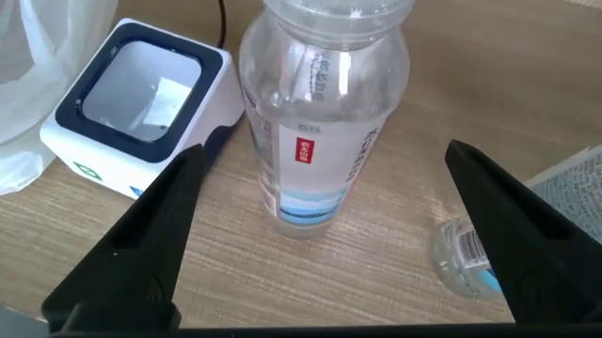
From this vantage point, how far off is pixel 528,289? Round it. I'd estimate 8 centimeters.
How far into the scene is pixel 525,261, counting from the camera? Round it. That's 8 centimeters.
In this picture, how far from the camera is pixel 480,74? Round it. The camera is 30 centimeters from pixel 480,74.
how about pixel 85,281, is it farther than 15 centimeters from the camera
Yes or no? no
